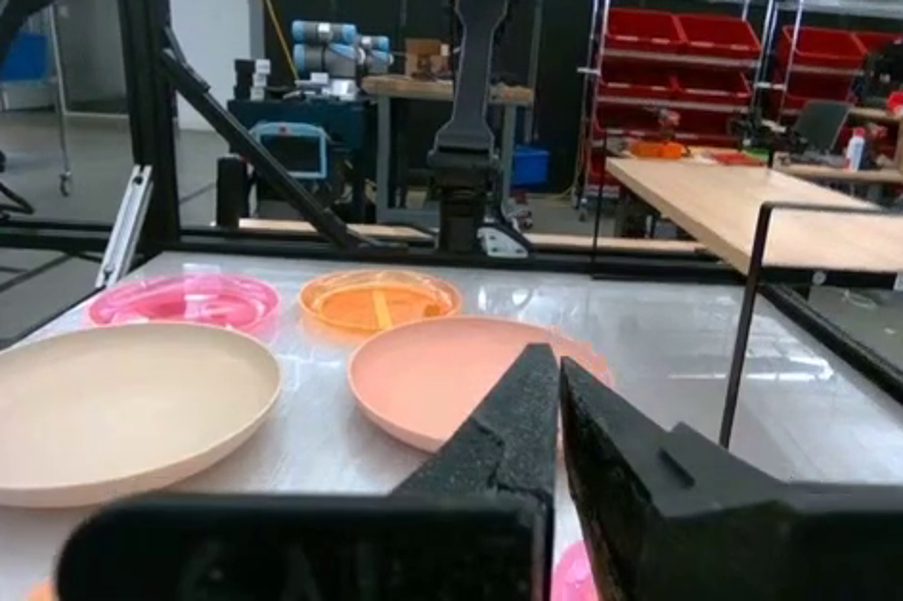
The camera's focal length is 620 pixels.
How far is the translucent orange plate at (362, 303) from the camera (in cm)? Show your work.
Actual size ≈ 15.5 cm
Opposite edges: (301, 302), (460, 302)
Size in the image = 460 − 301 = 159 px
Distance from the camera = focal length × actual size / size in the image = 620 × 15.5 / 159 = 60.4 cm
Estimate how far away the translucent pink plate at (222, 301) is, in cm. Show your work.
Actual size ≈ 15.6 cm
Opposite edges: (103, 294), (279, 310)
Size in the image = √((279 − 103)² + (310 − 294)²) = 177 px
Distance from the camera = focal length × actual size / size in the image = 620 × 15.6 / 177 = 54.6 cm
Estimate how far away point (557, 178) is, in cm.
397.6
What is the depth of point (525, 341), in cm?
52.6
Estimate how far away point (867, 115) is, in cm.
333.0
